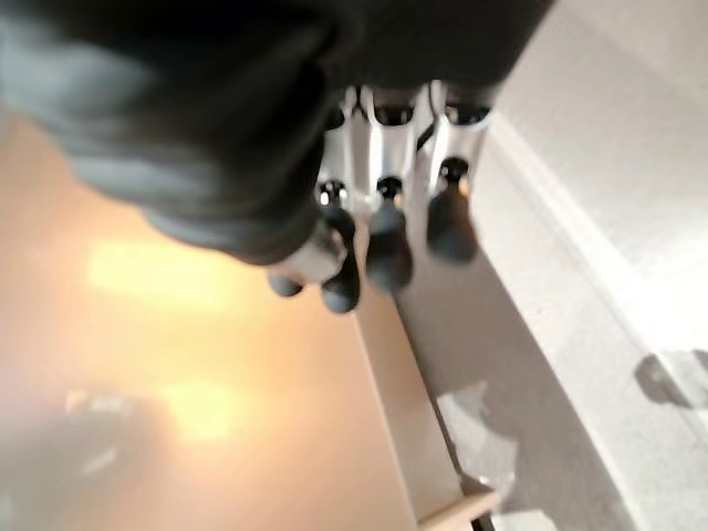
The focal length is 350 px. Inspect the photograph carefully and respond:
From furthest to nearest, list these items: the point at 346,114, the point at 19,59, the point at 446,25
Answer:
1. the point at 346,114
2. the point at 446,25
3. the point at 19,59

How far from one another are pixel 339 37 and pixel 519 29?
3.8cm

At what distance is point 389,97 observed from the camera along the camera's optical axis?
102 mm

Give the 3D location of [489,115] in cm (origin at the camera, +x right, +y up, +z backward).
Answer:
(4.5, 4.9, -10.4)

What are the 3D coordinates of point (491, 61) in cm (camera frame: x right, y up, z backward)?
(3.3, 4.8, -7.5)

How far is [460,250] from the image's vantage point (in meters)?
0.115

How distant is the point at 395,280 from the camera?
0.371 feet

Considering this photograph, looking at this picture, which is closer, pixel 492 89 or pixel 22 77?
pixel 22 77

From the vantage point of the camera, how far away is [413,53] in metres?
0.071

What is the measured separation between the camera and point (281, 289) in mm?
119

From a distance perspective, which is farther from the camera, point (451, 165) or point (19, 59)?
point (451, 165)

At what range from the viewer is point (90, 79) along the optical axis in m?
0.042

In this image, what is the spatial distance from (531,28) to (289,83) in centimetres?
5.3

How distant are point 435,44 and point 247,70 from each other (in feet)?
0.142

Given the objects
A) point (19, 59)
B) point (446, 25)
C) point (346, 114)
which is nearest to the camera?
point (19, 59)

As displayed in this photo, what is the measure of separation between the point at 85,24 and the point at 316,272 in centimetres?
6.4

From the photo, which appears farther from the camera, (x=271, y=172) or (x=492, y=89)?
(x=492, y=89)

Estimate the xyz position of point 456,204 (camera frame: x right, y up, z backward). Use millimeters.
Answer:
(40, 27, -118)

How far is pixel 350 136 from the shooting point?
0.371 ft

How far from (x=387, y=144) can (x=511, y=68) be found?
0.043 metres

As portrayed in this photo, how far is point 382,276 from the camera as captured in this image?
0.113 meters

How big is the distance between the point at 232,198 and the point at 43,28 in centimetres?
3.0

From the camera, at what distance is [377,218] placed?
0.400ft
